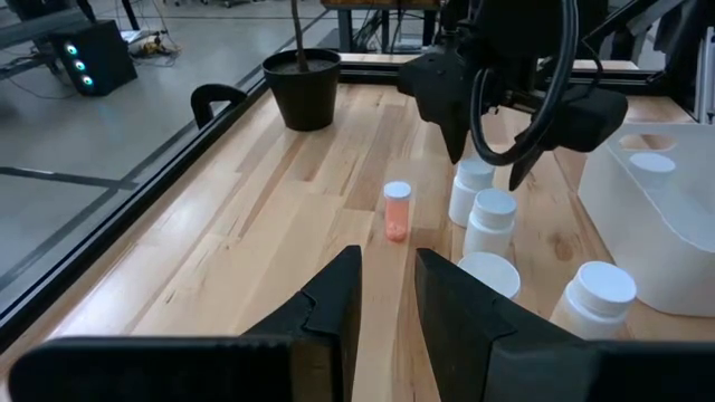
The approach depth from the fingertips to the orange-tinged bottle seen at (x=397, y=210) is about 233 mm.
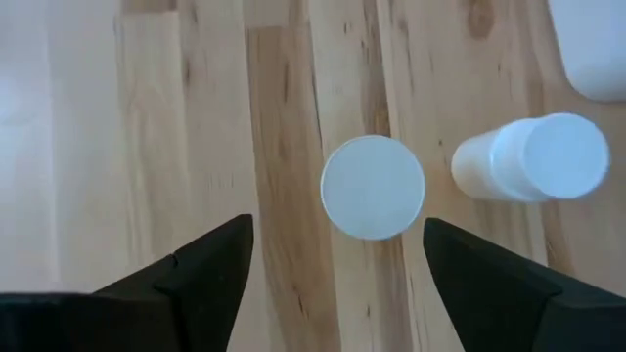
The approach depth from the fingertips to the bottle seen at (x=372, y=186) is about 29 mm.
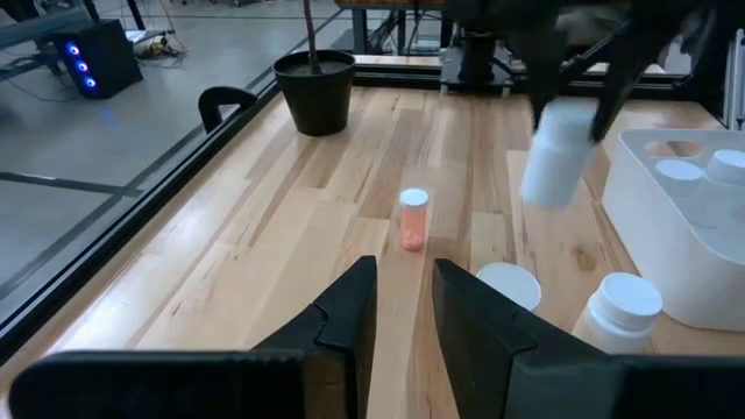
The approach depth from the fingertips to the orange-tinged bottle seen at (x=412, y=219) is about 233 mm.
